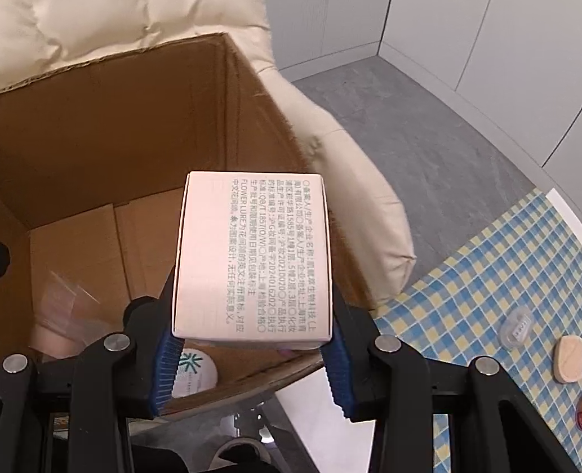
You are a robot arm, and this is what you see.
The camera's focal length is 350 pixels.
Tell which is farther away: the point at (307, 244) or the point at (345, 38). point at (345, 38)
Estimate the distance between the camera and the point at (266, 131). (in centimeters) Leave out the unit. 27.6
please estimate depth for the point at (17, 293)
(in centimeters) Leave out the unit. 30.1
